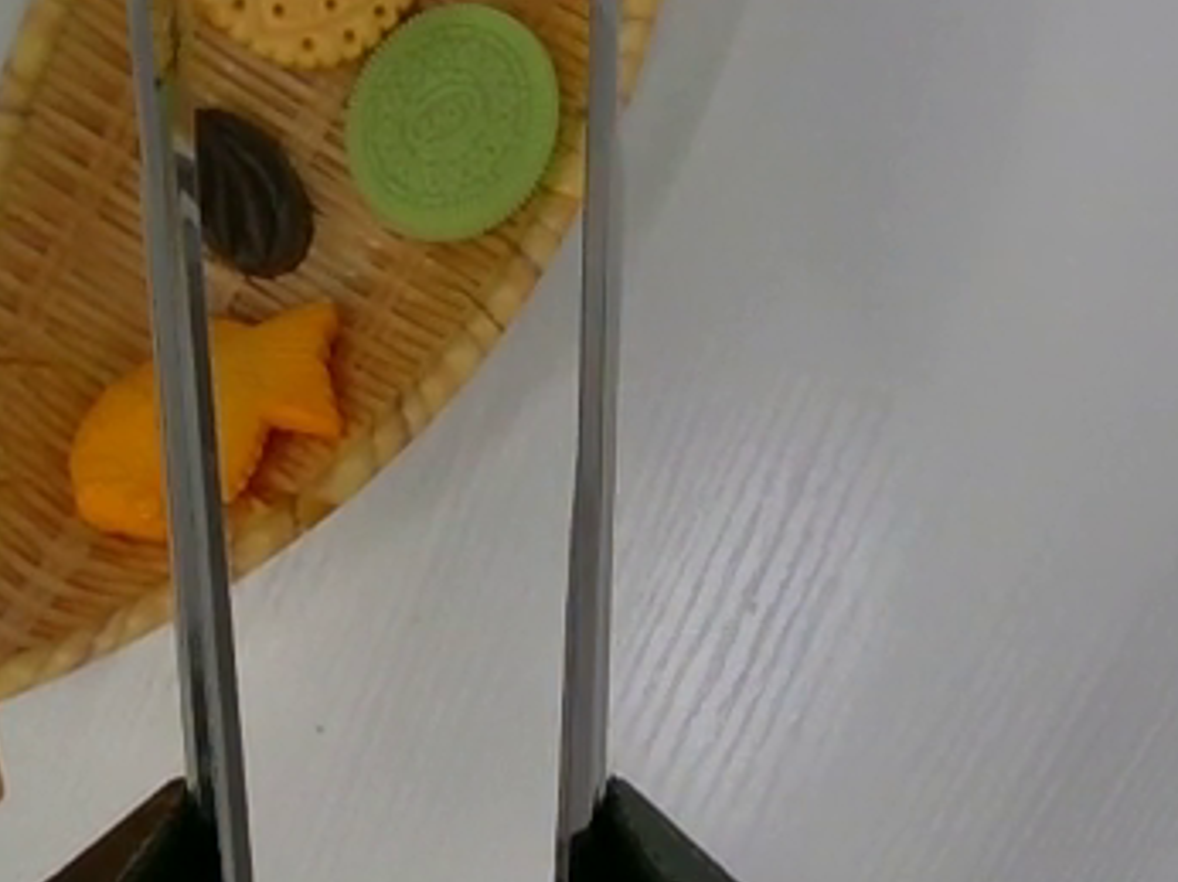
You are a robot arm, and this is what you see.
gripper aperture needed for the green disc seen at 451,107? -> 4.1 cm
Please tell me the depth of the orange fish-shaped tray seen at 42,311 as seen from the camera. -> 26.6 cm
